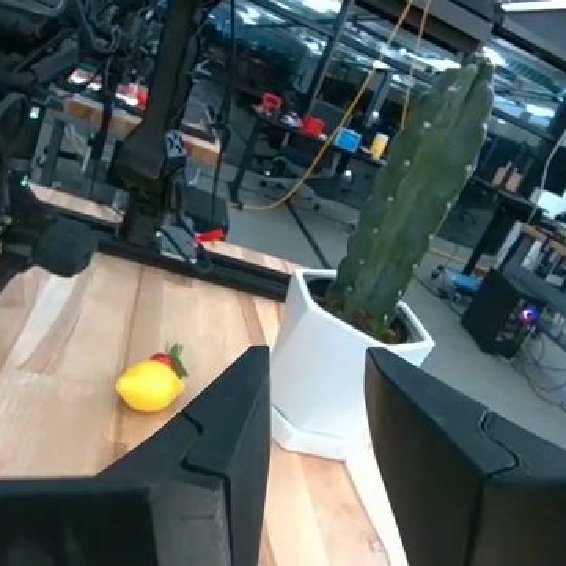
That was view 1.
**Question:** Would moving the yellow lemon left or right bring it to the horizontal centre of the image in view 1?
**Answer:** right

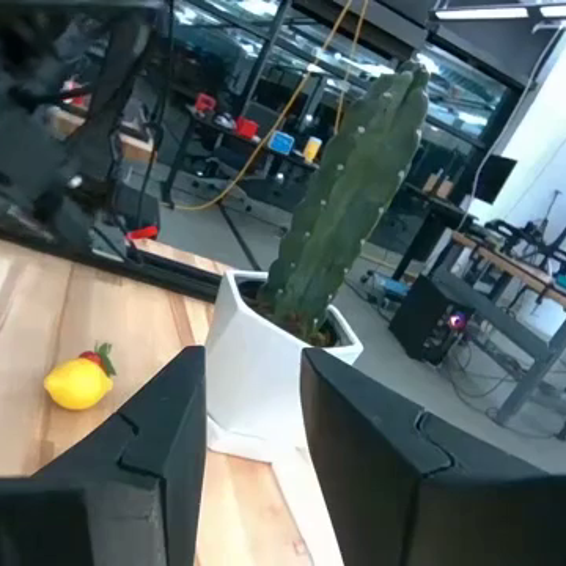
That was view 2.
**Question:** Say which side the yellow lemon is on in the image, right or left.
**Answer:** left

